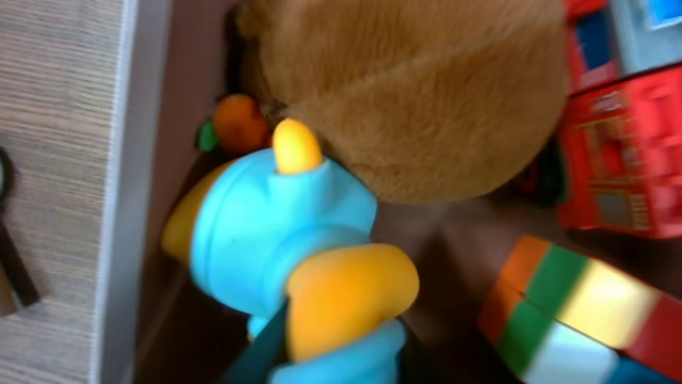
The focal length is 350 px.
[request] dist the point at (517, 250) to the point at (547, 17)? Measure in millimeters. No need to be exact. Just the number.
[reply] 110
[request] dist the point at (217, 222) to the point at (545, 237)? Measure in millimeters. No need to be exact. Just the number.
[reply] 149
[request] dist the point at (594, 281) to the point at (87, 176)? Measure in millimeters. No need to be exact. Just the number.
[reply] 229
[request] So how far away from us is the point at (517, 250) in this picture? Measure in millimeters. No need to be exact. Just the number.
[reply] 162
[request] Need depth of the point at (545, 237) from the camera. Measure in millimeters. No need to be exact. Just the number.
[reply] 165
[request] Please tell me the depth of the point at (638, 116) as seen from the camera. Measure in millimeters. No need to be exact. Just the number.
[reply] 98
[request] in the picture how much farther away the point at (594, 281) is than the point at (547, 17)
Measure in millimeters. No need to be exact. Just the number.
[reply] 34
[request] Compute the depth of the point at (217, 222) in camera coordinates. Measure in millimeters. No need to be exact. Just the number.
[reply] 97
